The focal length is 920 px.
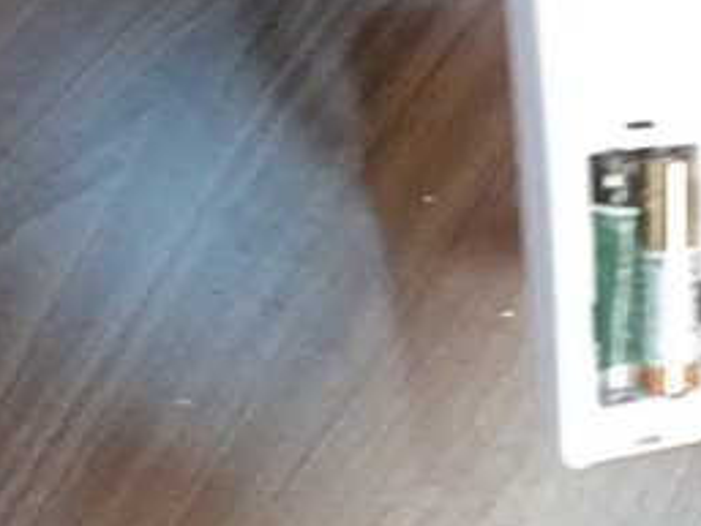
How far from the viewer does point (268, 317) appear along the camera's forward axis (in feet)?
0.860

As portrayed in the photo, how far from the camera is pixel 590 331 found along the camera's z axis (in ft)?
0.502

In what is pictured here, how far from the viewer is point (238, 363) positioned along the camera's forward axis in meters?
0.259

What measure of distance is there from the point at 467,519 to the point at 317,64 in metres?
0.144

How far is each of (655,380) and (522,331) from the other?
12.0 cm

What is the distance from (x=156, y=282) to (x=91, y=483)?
61mm

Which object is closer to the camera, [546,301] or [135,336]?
[546,301]

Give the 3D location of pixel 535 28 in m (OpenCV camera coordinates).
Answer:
(0.030, -0.037, 0.142)

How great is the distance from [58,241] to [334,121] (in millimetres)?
88

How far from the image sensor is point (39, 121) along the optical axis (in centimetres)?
25.6

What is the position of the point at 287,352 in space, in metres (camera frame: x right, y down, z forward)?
(-0.018, 0.026, 0.262)

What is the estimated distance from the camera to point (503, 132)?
0.923 ft

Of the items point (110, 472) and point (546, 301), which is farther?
point (110, 472)

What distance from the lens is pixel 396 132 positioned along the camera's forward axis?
275mm

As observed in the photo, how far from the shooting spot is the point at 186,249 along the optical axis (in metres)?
0.260

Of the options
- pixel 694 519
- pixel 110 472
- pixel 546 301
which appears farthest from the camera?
pixel 694 519

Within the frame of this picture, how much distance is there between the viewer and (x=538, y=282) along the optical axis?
157 millimetres

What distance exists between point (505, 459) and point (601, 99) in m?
0.152

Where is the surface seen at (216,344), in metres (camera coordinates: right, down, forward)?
(-0.038, 0.023, 0.259)

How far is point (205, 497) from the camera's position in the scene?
0.253 metres

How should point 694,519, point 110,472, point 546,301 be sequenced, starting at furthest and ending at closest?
point 694,519 → point 110,472 → point 546,301

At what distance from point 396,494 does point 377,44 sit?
5.34 inches
